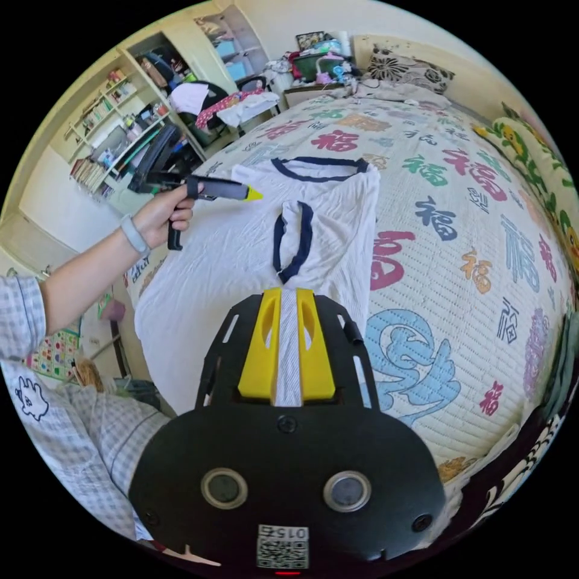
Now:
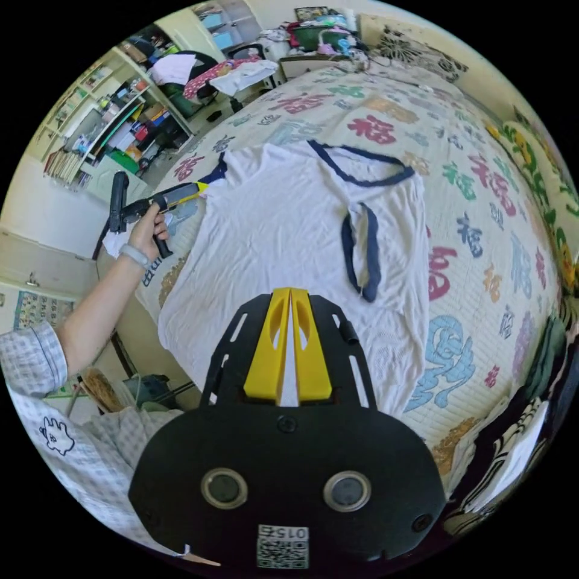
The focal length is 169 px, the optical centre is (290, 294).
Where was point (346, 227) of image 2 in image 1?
[279, 221]
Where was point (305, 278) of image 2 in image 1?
[237, 271]
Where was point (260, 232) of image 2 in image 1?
[214, 236]
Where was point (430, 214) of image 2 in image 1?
[379, 200]
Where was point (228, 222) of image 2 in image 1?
[197, 230]
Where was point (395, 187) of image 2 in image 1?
[342, 183]
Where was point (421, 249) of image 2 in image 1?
[364, 234]
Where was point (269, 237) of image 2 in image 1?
[219, 239]
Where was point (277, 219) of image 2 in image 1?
[229, 224]
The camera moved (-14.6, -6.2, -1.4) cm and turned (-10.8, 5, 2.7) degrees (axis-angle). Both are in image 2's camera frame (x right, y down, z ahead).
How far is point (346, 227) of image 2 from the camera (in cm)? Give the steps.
In image 1: (279, 221)
Lens distortion: small
Corrected for the turn = (279, 221) rotated by (10.8, -5, -2.7) degrees = (257, 179)
Shift in x = 257 - 346 = -89 px
Pixels from centre = 257 - 290 = -33 px
Depth = (focal length × move right - pixels from centre × move ahead) / shift = (169 × (-14.6) - (-33) × (-1.4)) / (-89) = (-2467.4 - 46.2) / (-89) = -2513.6 / (-89) = 28.2 cm
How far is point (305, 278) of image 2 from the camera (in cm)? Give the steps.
In image 1: (237, 271)
Lens distortion: small
Corrected for the turn = (237, 271) rotated by (10.8, -5, -2.7) degrees = (216, 239)
Shift in x = 216 - 305 = -89 px
Pixels from centre = 216 - 290 = -74 px
Depth = (focal length × move right - pixels from centre × move ahead) / shift = (169 × (-14.6) - (-74) × (-1.4)) / (-89) = (-2467.4 - 103.6) / (-89) = -2571 / (-89) = 28.9 cm
